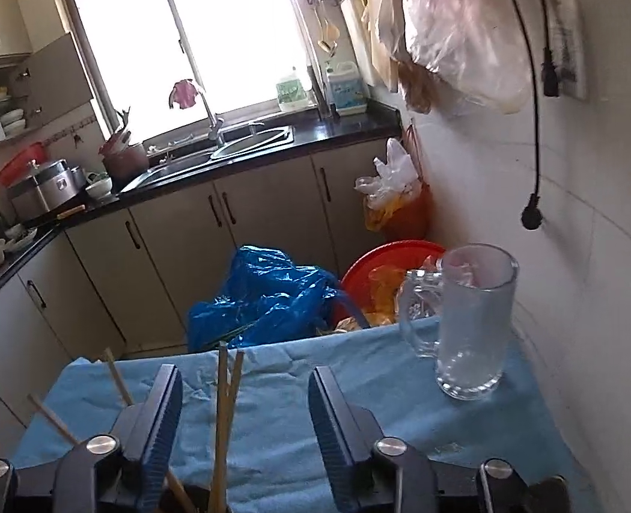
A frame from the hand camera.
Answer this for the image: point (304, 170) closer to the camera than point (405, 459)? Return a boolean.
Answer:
False
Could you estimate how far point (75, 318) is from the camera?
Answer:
Approximately 1.31 m.
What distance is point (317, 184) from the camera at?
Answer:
Approximately 1.32 m.
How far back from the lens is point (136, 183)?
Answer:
Approximately 1.45 m.
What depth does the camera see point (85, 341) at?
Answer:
Approximately 1.34 m.
